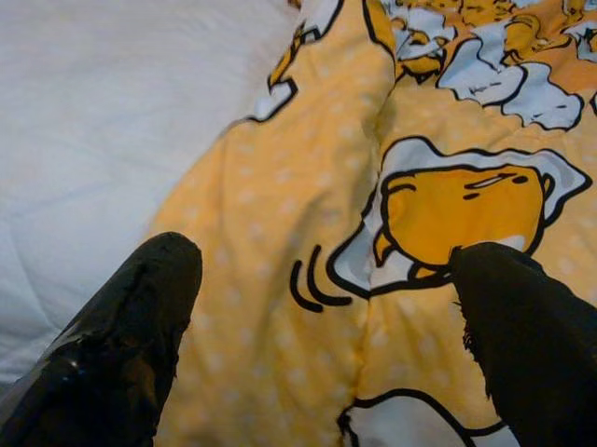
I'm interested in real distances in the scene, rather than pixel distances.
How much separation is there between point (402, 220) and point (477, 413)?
0.130 meters

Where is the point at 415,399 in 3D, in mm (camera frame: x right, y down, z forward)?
(76, 114, 242)

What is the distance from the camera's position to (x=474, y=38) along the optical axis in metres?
0.468

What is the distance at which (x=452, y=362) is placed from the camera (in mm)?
234

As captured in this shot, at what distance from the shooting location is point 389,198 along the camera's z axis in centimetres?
28.1

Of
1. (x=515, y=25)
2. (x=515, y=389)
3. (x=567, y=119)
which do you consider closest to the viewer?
(x=515, y=389)

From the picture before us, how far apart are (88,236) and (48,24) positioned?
425 mm

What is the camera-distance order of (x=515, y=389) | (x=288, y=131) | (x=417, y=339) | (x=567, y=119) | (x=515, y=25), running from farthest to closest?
1. (x=515, y=25)
2. (x=567, y=119)
3. (x=288, y=131)
4. (x=417, y=339)
5. (x=515, y=389)

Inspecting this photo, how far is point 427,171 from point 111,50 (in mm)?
436

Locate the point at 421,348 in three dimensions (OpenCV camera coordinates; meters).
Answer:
(0.078, 0.081, 0.238)

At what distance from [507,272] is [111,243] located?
287 mm

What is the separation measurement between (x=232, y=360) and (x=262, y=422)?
2.14 inches

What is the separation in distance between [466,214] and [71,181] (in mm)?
329

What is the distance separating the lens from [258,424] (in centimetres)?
26.1

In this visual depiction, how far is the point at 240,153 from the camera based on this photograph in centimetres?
28.6

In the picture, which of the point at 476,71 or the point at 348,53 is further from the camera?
the point at 476,71

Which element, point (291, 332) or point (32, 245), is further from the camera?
point (32, 245)

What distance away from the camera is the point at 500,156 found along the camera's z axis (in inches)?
13.27

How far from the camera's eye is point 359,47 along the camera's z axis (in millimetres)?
331

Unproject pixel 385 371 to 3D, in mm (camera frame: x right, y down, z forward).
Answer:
(57, 96, 242)

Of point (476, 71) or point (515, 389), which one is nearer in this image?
point (515, 389)

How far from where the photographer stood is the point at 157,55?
1.620ft

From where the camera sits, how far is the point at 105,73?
45.3cm
